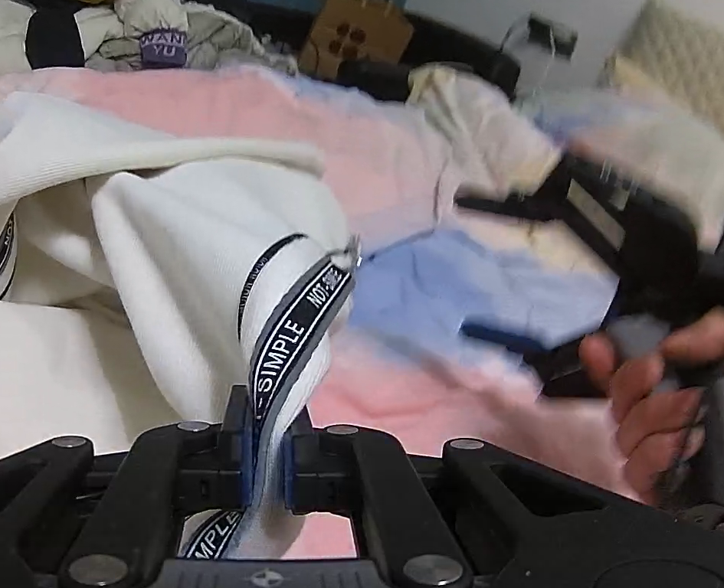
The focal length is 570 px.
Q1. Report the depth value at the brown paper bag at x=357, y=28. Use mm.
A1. 1712 millimetres

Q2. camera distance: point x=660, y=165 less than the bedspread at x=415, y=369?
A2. No

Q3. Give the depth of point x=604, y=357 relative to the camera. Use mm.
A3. 279 millimetres

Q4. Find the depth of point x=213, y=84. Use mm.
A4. 719 millimetres

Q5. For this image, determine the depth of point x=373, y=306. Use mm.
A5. 483 millimetres

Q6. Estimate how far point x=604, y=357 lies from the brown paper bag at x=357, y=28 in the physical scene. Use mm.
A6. 1682 millimetres

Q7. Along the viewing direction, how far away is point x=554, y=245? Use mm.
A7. 735 millimetres

